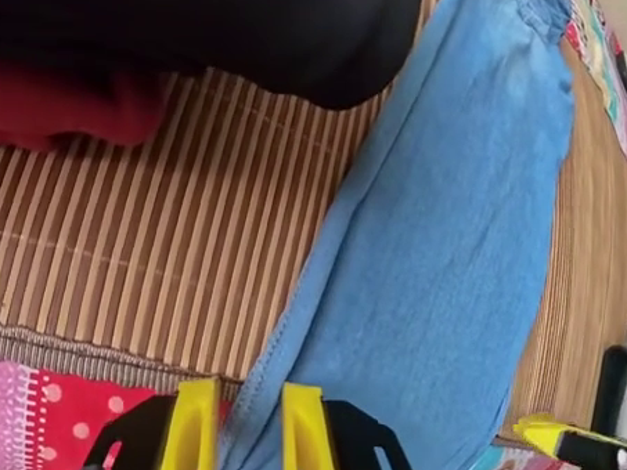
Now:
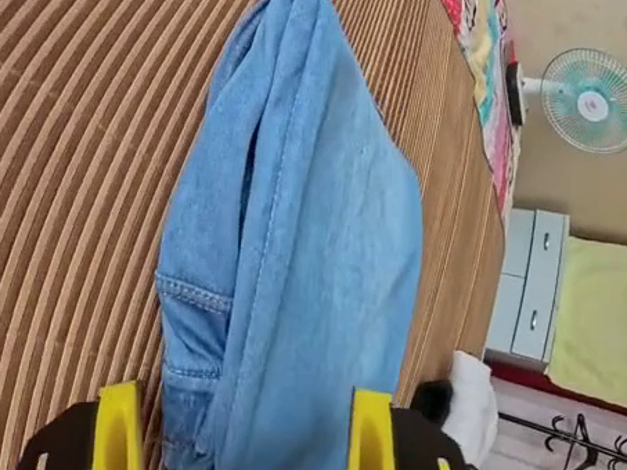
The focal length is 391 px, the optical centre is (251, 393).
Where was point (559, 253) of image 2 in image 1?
out of view
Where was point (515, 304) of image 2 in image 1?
out of view
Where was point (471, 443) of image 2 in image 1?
out of view
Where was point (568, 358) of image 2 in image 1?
out of view
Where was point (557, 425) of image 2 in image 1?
out of view
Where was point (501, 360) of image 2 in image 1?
out of view
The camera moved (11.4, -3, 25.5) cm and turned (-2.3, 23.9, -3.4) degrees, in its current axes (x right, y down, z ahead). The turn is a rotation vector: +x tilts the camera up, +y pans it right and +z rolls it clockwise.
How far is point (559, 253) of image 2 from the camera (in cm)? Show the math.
Same point in image 1: out of view, so can't triangulate
Depth ≈ 171.8 cm
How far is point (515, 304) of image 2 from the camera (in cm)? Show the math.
Same point in image 1: out of view, so can't triangulate
Depth ≈ 185.4 cm
